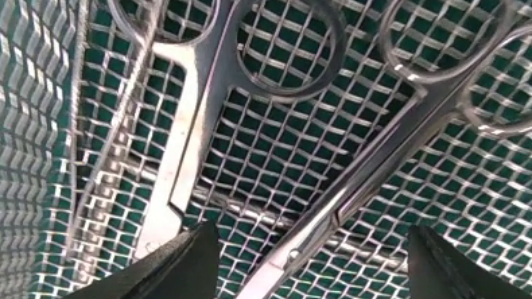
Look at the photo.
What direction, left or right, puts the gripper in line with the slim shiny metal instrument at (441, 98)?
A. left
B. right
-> B
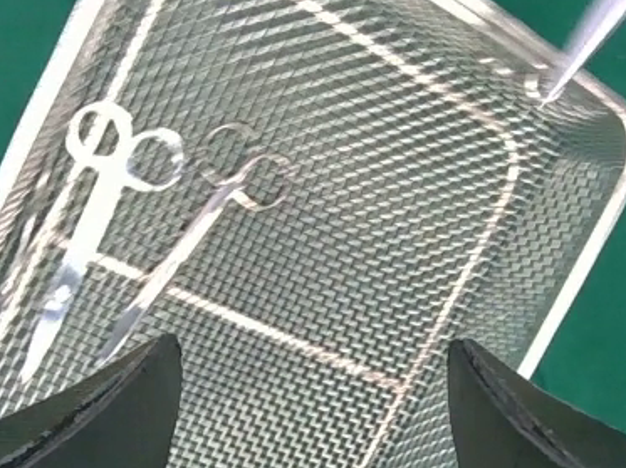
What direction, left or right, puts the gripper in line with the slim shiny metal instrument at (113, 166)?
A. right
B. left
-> B
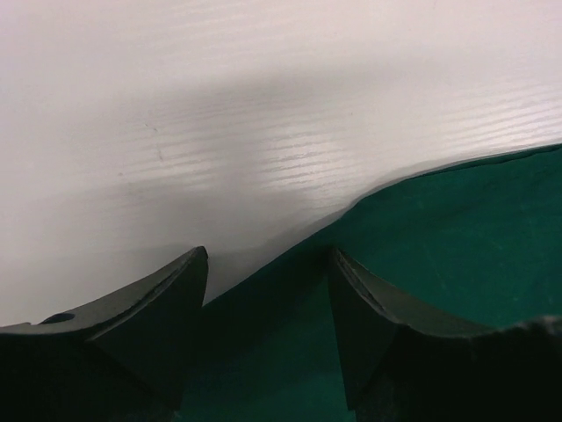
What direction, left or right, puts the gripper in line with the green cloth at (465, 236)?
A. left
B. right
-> B
